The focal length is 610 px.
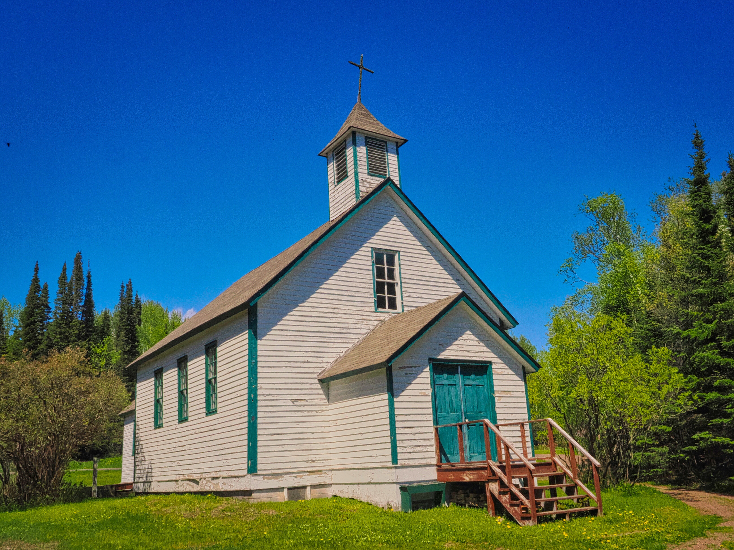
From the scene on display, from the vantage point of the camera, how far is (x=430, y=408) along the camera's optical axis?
13992 millimetres

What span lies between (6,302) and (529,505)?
74.0 metres

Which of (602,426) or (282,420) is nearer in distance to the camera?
(282,420)

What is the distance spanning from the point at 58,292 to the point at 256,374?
67.2 meters

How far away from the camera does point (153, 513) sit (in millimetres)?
12969

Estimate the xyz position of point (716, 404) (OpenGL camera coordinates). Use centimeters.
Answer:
(1211, -450, -2116)

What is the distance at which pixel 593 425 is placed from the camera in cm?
2081

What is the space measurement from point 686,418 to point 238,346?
17171mm

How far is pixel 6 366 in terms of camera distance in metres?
18.0

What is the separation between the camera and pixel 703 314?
21.4 m

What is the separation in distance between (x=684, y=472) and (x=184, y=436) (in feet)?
63.2

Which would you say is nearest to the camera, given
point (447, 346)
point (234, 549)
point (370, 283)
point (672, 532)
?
point (234, 549)

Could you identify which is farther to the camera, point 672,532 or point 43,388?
point 43,388

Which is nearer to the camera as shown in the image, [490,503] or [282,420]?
[490,503]

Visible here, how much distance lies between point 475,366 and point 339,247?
5021mm

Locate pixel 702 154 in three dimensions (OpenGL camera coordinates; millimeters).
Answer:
(12657, 4546, -23000)

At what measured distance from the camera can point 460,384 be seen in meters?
14.7

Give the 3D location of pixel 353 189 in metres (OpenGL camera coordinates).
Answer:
(-0.43, 2.68, -19.08)

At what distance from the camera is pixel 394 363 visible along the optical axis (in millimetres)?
13719

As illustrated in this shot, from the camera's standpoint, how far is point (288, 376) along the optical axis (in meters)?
15.3

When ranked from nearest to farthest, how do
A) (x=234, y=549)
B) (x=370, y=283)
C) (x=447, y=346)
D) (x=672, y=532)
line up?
(x=234, y=549) → (x=672, y=532) → (x=447, y=346) → (x=370, y=283)

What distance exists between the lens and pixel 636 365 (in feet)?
63.4

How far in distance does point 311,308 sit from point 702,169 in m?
16.2
